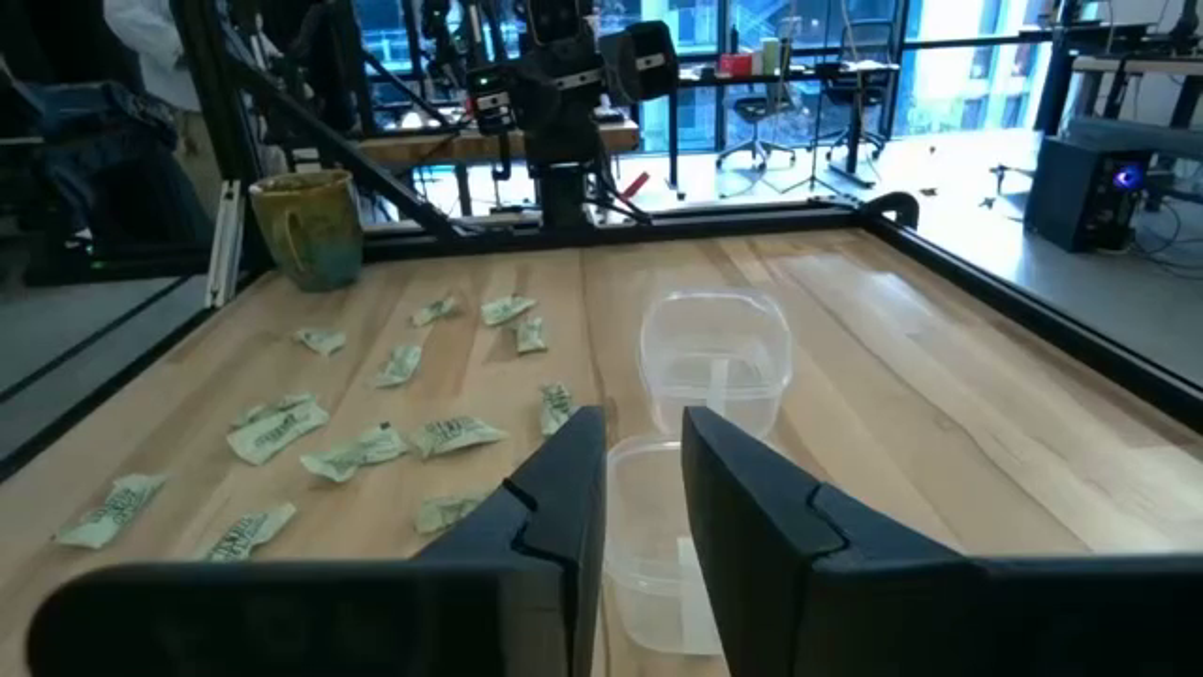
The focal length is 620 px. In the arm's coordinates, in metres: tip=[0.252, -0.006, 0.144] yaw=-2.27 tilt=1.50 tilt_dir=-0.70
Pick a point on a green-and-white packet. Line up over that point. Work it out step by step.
Green-and-white packet: pixel (136, 488)
Going straight down, the gripper lands: below the picture
Error right in the picture ≈ -0.294 m
Error up in the picture ≈ 0.194 m
Picture right, in the arm's axes = (cos(yaw), sin(yaw)) = (cos(-2.27), sin(-2.27)) = (-0.644, -0.765)
Picture up, in the arm's axes = (-sin(yaw), cos(yaw)) = (0.765, -0.644)
Move = error right * picture right + error up * picture up = -0.294 * (-0.644, -0.765) + 0.194 * (0.765, -0.644) = (0.338, 0.100) m
Goal = tip + move = (0.252, -0.006) + (0.338, 0.100) = (0.590, 0.094) m
Length of the move = sqrt(0.338^2 + 0.100^2) = 0.352 m
Lined up before moving (within 0.02 m)? 0.352 >= 0.02, so no
